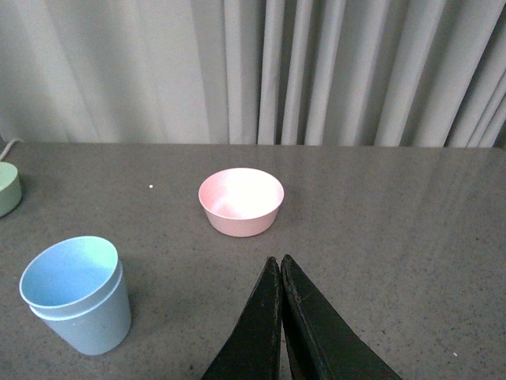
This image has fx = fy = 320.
> I want to know how far the pink bowl at (x=241, y=198) is from the camera. (in inches)
19.9 inches
> Edge to edge, how wide is the pink bowl at (x=241, y=198)? (in inches)
4.5 inches
